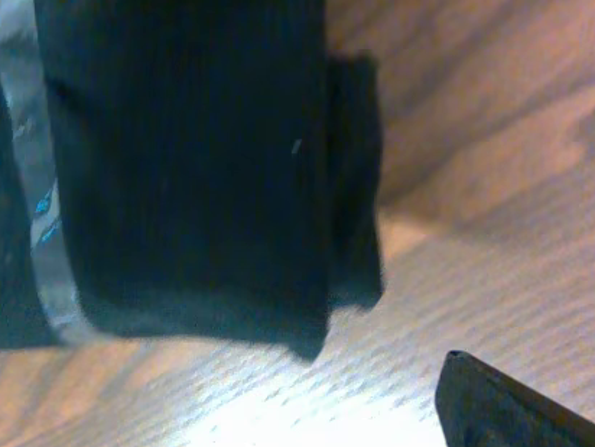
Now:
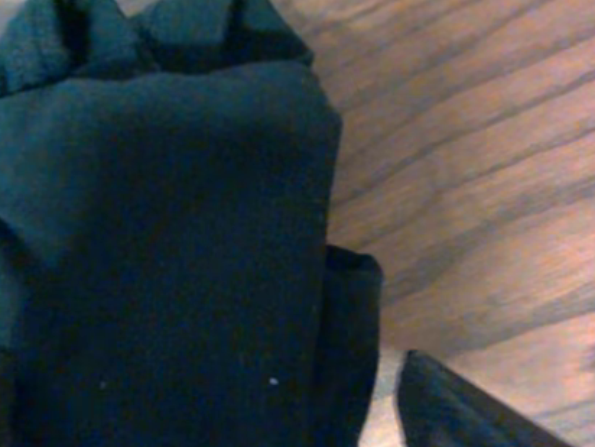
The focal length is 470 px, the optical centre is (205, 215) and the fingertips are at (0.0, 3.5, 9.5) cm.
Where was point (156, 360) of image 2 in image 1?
[204, 162]
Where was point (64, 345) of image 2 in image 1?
[128, 165]
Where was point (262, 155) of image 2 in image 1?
out of view
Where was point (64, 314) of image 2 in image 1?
[127, 143]
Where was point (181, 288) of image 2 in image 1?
[214, 103]
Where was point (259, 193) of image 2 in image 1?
[267, 14]
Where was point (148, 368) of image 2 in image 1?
[200, 167]
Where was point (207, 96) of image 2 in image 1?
out of view
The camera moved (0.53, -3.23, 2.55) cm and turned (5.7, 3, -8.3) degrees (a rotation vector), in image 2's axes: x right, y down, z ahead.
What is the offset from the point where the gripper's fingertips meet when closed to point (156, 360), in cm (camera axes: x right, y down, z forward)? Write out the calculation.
Same point in image 1: (204, 162)
Lens distortion: small
Without the rotation = (204, 162) rotated by (-5.7, -3, 8.3) degrees = (184, 207)
Parallax in y = 207 − 360 = -153 px
Pixels from centre = 207 − 215 = -8 px
Depth = (focal length × move down − pixels from centre × move ahead) ÷ parallax = (470 × (-3.23) − (-8) × 2.55) ÷ (-153) = (-1518.1 − (-20.4)) ÷ (-153) = -1497.7 ÷ (-153) = 9.8 cm
Right of the camera = (x − centre x) × depth ÷ focal length = (156 − 205) × 9.8 ÷ 470 = -1.0 cm
Down from the camera = (y − centre y) × depth ÷ focal length = (360 − 215) × 9.8 ÷ 470 = 3.0 cm
Offset = (right, down, depth) − fingertips = (-1.0, 3.0, 9.8) − (0.0, 3.5, 9.5) = (-1.0, -0.5, 0.3) cm
Is that point where the fingertips would close? yes
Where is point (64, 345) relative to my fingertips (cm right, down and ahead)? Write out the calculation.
Same point in image 1: (128, 165)
Lens distortion: small
Without the rotation = (128, 165) rotated by (-5.7, -3, 8.3) degrees = (108, 199)
Parallax in y = 199 − 345 = -146 px
Pixels from centre = 199 − 215 = -16 px
Depth = (focal length × move down − pixels from centre × move ahead) ÷ parallax = (470 × (-3.23) − (-16) × 2.55) ÷ (-146) = (-1518.1 − (-40.8)) ÷ (-146) = -1477.3 ÷ (-146) = 10.1 cm
Right of the camera = (x − centre x) × depth ÷ focal length = (64 − 205) × 10.1 ÷ 470 = -3.0 cm
Down from the camera = (y − centre y) × depth ÷ focal length = (345 − 215) × 10.1 ÷ 470 = 2.8 cm
Offset = (right, down, depth) − fingertips = (-3.0, 2.8, 10.1) − (0.0, 3.5, 9.5) = (-3.0, -0.7, 0.6) cm
Is that point where the fingertips would close? maybe
